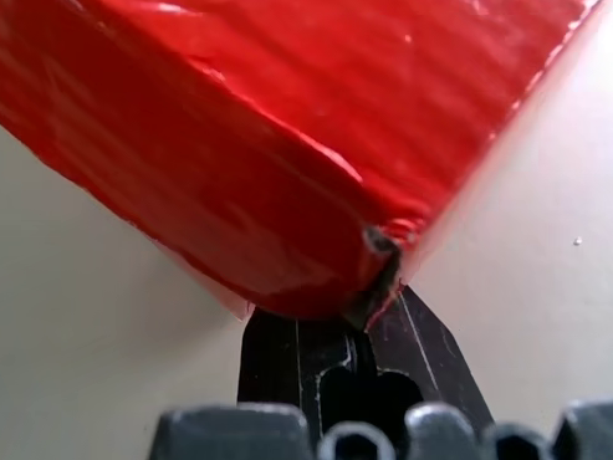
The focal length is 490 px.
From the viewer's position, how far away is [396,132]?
6.1cm

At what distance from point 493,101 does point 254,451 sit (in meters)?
0.051

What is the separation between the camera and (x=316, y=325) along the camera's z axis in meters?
0.069

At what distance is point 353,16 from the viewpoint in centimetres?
6.5

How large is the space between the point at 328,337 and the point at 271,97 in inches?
1.27

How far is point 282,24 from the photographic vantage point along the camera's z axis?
6.2 centimetres

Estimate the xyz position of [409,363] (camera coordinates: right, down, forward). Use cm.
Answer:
(1.3, 1.7, 6.4)

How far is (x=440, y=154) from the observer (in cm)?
6.1

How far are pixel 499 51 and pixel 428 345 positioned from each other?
0.135 ft

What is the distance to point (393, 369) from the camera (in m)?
0.062

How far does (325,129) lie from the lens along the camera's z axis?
0.058 meters

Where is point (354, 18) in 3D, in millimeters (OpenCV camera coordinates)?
(6, -28, 65)

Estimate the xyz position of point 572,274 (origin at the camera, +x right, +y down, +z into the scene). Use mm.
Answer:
(65, 11, 122)

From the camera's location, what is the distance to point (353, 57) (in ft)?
0.208

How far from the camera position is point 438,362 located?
0.065 m

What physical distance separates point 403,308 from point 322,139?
0.030 m

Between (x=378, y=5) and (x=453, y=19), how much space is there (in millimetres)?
11

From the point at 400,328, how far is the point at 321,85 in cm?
3.5
